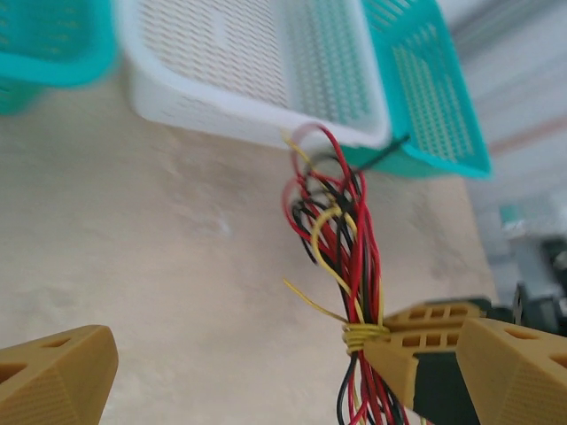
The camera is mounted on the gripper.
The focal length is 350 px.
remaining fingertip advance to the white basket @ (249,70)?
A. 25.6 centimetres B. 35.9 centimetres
B
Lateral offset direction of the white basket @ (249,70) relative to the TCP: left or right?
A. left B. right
A
